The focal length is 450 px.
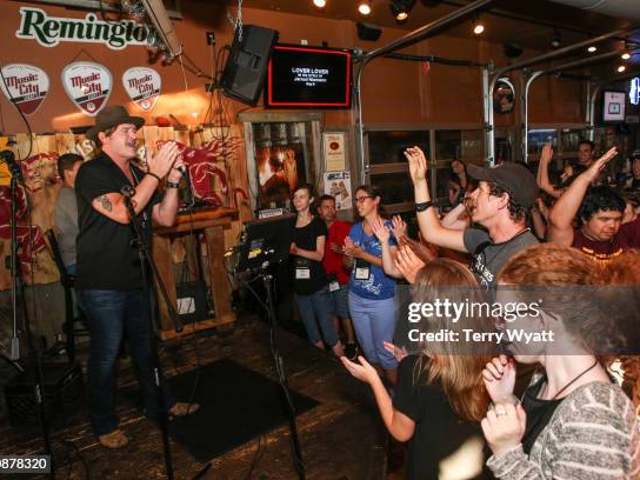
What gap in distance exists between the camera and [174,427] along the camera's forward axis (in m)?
3.00

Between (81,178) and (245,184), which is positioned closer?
(81,178)

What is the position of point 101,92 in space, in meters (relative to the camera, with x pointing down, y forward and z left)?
(-1.48, 4.57, 2.19)

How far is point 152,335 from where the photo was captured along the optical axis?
215 cm

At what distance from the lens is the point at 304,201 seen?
13.4ft

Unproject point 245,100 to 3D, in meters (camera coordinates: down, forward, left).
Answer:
(-1.48, 4.80, 0.79)

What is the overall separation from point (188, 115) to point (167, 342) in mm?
2481

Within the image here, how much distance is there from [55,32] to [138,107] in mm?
942

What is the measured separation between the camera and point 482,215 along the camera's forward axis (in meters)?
2.11

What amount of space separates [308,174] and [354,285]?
2.88 metres

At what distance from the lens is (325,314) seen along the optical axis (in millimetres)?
4125

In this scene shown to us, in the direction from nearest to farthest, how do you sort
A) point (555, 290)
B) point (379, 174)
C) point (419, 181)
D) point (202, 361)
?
point (555, 290), point (419, 181), point (202, 361), point (379, 174)

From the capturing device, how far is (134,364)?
9.34ft

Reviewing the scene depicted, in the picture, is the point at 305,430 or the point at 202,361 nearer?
the point at 305,430

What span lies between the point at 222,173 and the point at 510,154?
5.87m

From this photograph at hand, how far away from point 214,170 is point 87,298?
112 inches

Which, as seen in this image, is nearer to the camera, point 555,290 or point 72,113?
point 555,290

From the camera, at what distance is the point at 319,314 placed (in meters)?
4.13

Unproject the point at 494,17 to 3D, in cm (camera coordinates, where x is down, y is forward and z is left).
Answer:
(-321, 644, -252)

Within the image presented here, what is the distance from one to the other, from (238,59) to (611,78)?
350 inches

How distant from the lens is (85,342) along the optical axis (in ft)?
15.1

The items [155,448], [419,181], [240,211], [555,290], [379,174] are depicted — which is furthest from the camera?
[379,174]

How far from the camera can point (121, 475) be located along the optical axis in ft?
8.38
